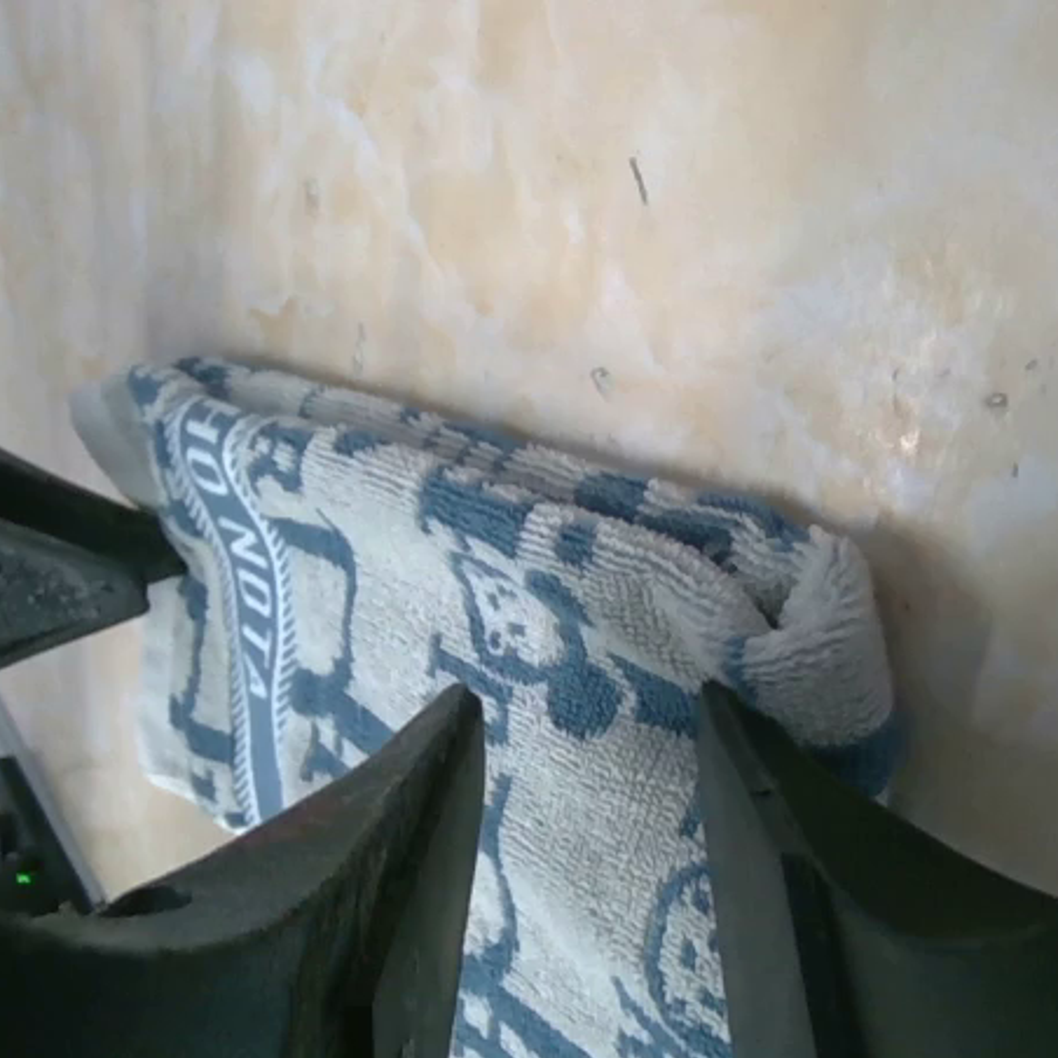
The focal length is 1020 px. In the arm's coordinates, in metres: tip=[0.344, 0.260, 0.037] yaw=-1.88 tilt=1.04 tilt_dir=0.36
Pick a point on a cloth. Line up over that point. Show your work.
Cloth: pixel (422, 555)
Going straight down, the gripper lands at: (629, 700)
Error right in the image ≈ -0.049 m
Error up in the image ≈ 0.018 m
Image right, in the arm's axes = (cos(yaw), sin(yaw)) = (cos(-1.88), sin(-1.88)) = (-0.304, -0.953)
Image up, in the arm's axes = (-sin(yaw), cos(yaw)) = (0.953, -0.304)
Move = error right × image right + error up × image up = -0.049 × (-0.304, -0.953) + 0.018 × (0.953, -0.304) = (0.032, 0.041) m
Target = tip + move = (0.344, 0.260) + (0.032, 0.041) = (0.376, 0.301) m
Distance to move = √(0.032² + 0.041²) = 0.052 m
Lined up to begin with (within 0.02 m)? 0.052 ≥ 0.02, so no
